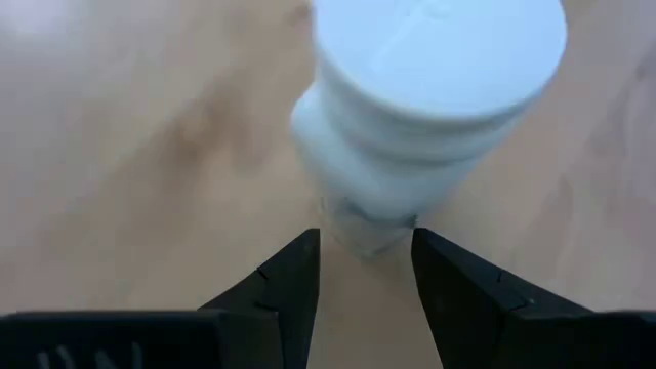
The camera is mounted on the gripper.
Weighing pixel column 431, row 268 against pixel column 611, row 26 for camera distance, the nearer is pixel column 431, row 268.
In this image, the depth of the white cap at column 441, row 46 is roughly 0.056 m.
Weighing pixel column 247, row 167 against pixel column 370, row 214 for camera distance, the nearer is pixel column 370, row 214.
